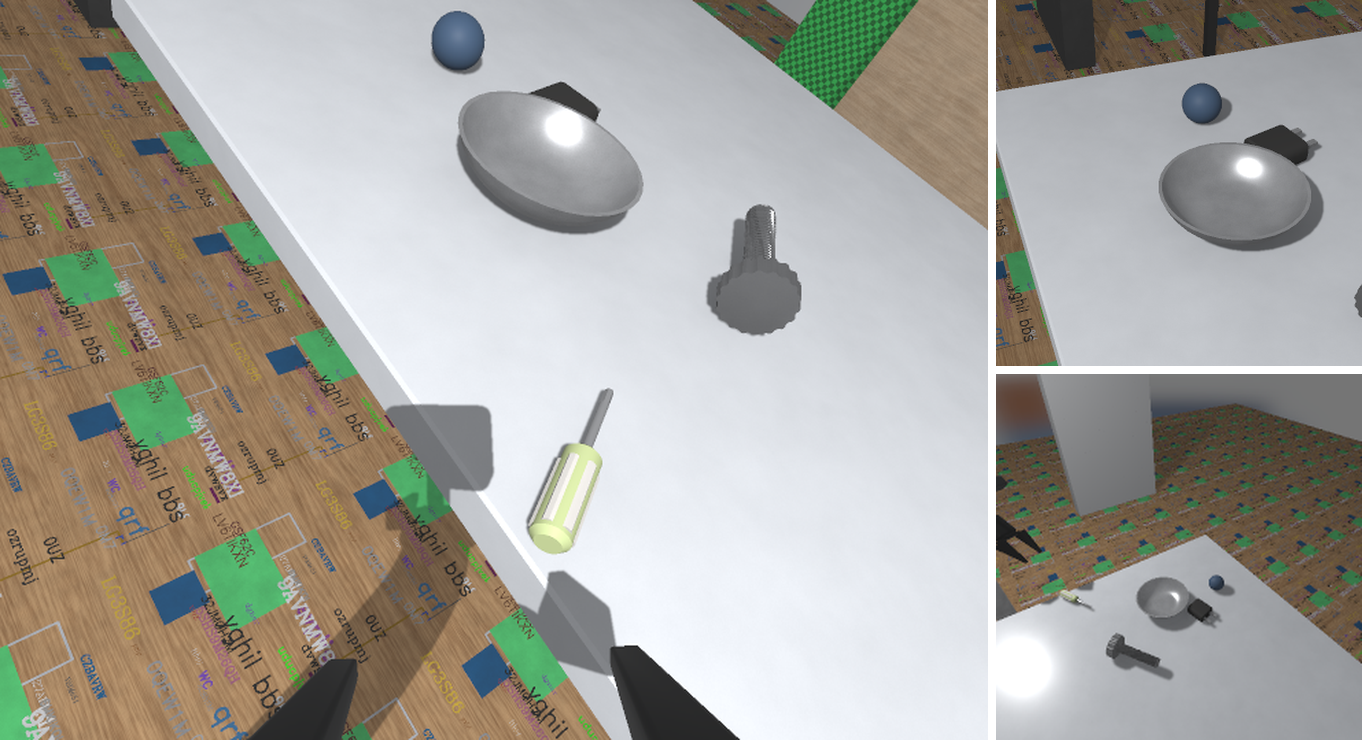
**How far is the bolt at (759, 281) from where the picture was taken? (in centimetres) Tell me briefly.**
38.3 cm or so.

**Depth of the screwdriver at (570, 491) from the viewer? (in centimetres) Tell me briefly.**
About 27.1 cm from the camera.

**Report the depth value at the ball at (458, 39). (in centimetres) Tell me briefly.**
It's about 47.0 cm away.

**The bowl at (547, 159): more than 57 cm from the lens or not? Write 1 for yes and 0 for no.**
0

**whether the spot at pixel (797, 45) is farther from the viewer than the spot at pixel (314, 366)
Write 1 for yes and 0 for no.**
1

